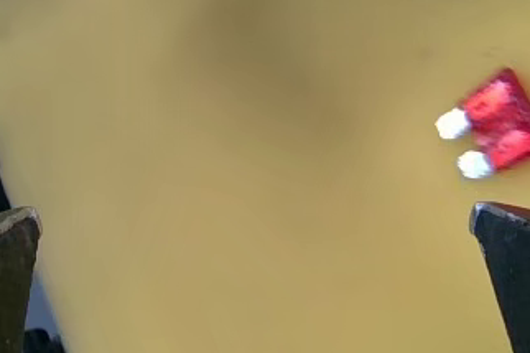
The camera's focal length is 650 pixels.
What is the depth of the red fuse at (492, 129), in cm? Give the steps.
Real span ≈ 1.7 cm
Edges: (472, 94), (512, 165)
Apparent span = √((512 − 472)² + (165 − 94)²) = 81 px
Distance = focal length × real span ÷ apparent span = 650 × 1.7 ÷ 81 = 13.6 cm
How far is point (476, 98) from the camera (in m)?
0.14
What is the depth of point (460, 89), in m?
0.14
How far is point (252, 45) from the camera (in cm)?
18.2
